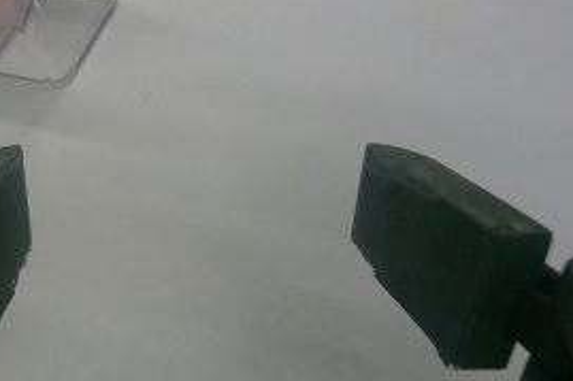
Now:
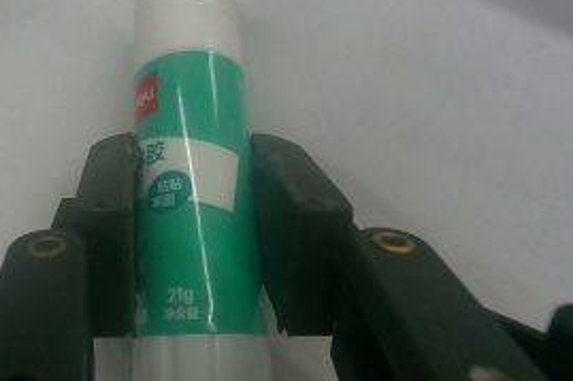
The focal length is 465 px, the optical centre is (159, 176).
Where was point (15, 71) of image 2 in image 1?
out of view
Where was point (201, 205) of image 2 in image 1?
out of view
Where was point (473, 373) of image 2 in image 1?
on the gripper
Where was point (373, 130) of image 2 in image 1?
out of view
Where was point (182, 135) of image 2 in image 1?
out of view
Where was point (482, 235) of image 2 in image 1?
out of view
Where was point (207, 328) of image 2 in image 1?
out of view
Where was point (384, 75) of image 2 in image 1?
out of view
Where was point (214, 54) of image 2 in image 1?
out of view
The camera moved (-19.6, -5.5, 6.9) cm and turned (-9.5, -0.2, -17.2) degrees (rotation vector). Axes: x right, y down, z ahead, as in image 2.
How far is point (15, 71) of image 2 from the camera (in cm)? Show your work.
Same point in image 1: out of view, so can't triangulate
Estimated depth ≈ 12.8 cm
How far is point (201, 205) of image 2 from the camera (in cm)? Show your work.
Same point in image 1: out of view, so can't triangulate
Estimated depth ≈ 8.4 cm
